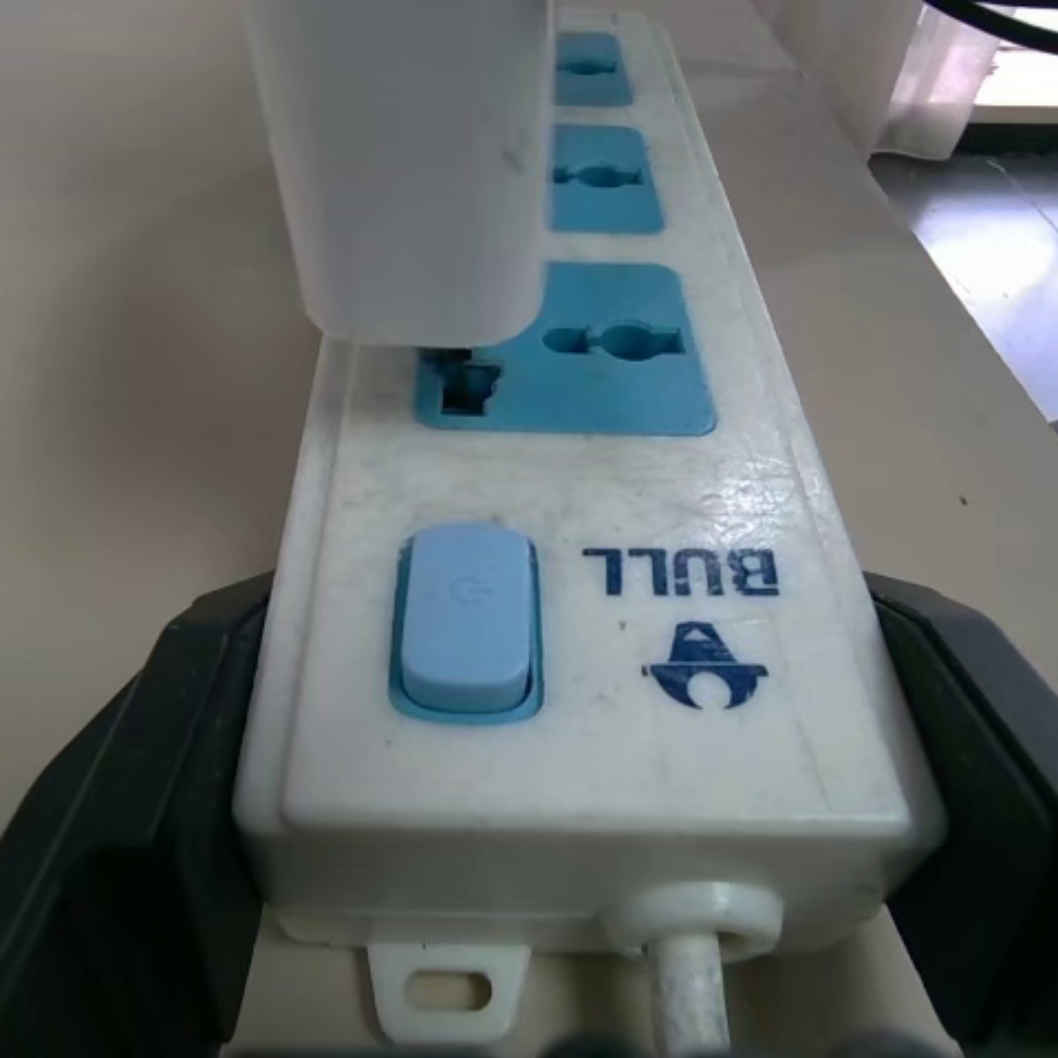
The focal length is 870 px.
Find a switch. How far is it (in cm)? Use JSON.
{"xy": [466, 622], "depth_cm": 7.6}
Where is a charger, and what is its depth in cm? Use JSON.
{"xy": [402, 164], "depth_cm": 6.8}
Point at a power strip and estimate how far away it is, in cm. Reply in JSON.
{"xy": [640, 574], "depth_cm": 8.3}
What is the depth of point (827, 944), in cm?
8.2
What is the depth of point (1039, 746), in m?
0.06
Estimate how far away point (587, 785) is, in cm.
6.9
